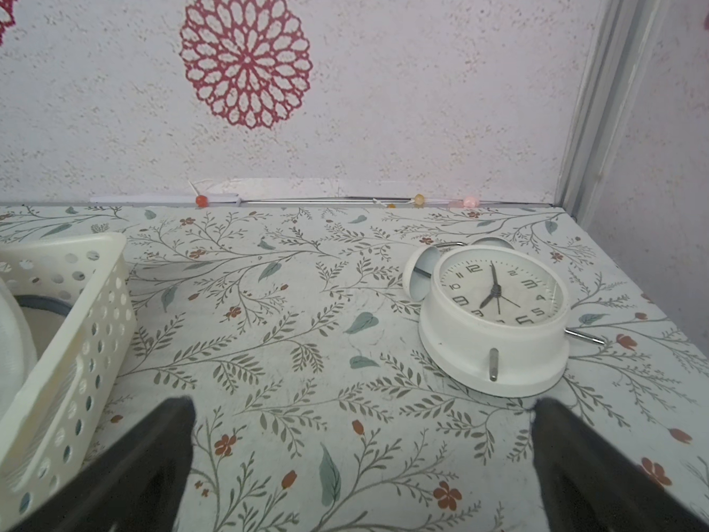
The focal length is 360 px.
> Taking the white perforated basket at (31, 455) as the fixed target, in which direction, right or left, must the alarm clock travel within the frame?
left
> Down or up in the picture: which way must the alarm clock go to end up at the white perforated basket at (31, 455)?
down
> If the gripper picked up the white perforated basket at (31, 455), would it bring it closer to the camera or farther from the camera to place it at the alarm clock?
farther
